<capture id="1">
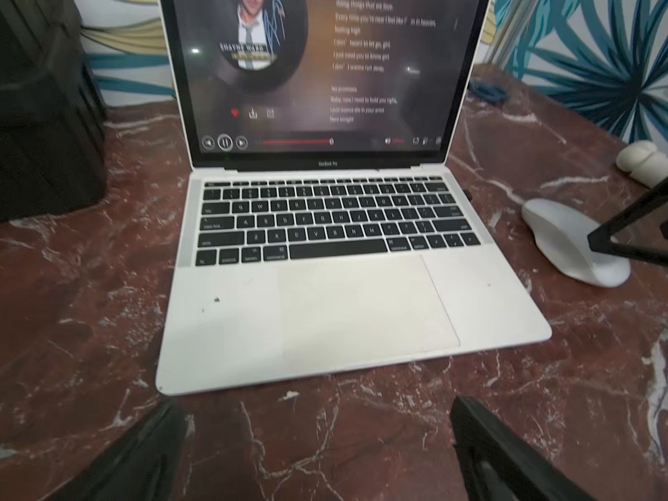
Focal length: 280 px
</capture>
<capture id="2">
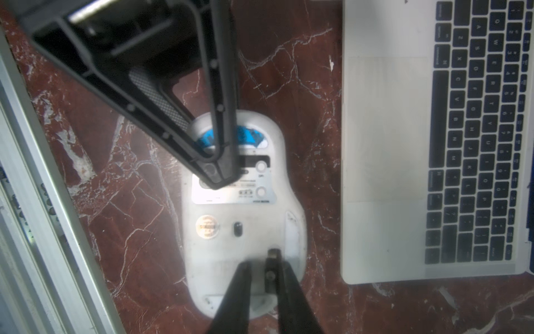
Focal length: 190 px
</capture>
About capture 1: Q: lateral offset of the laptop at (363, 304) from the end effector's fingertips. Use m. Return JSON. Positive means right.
{"right_m": 0.039}
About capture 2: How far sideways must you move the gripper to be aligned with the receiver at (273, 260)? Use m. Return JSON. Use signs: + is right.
{"right_m": 0.005}
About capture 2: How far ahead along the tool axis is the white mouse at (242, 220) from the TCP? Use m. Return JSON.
{"value_m": 0.009}
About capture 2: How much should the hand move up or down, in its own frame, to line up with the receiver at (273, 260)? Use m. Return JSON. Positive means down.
{"down_m": -0.007}
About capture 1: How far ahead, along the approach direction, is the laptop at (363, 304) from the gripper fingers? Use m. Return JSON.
{"value_m": 0.127}
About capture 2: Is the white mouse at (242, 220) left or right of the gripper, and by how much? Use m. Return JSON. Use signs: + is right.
{"right_m": -0.011}
